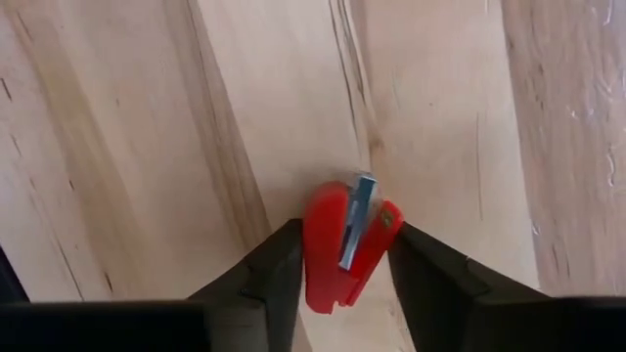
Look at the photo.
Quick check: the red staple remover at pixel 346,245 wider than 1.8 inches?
no
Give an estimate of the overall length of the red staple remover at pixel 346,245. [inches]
1.5 inches
